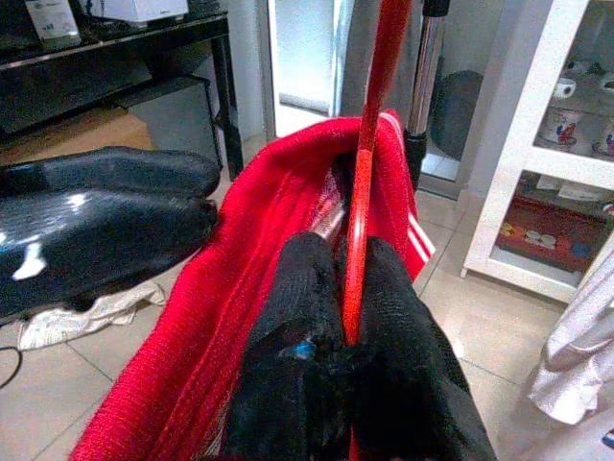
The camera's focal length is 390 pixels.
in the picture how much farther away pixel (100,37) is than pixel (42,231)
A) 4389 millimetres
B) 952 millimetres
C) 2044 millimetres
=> B)
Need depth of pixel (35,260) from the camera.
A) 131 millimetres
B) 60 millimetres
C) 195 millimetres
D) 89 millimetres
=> D)
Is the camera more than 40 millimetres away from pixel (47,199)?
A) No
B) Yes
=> B)
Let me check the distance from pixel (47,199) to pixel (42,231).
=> 10 millimetres
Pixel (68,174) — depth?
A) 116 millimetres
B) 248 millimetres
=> A)
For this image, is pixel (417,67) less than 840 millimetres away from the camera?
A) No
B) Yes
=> B)
